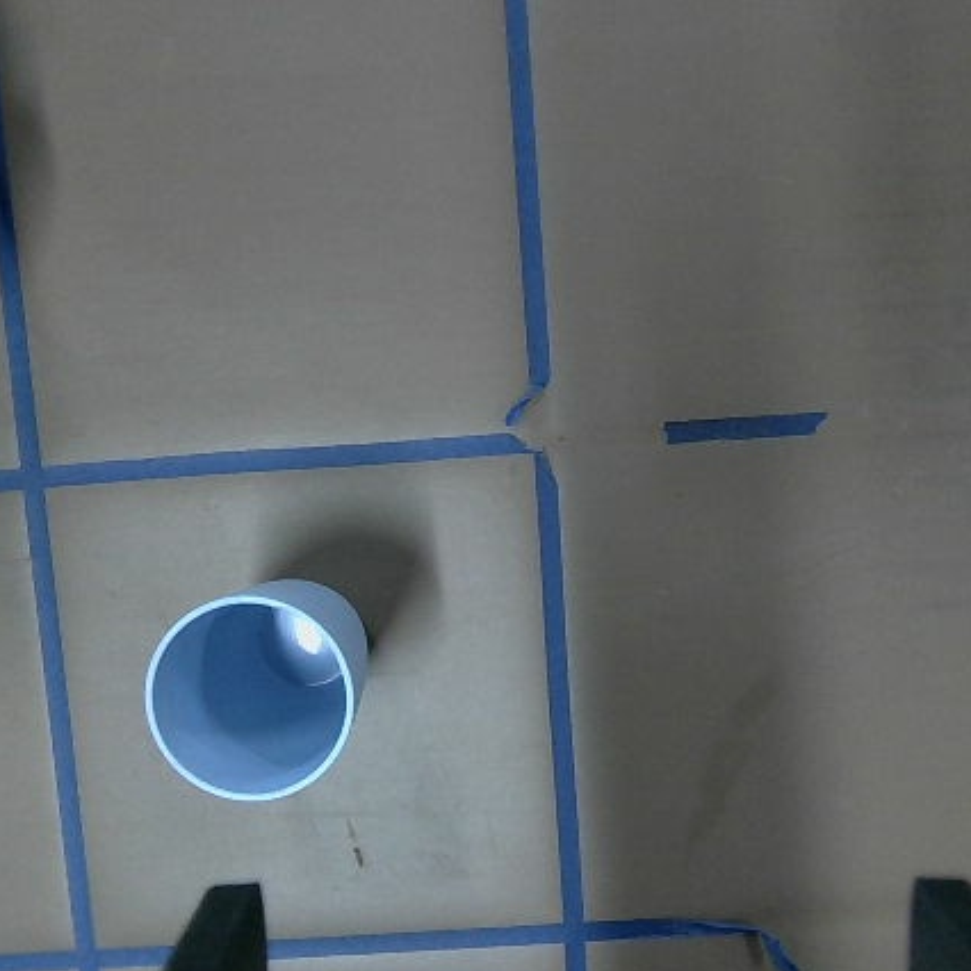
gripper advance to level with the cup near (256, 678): 0.32 metres
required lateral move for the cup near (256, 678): left
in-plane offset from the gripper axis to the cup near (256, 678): 0.13 metres left and 0.05 metres down
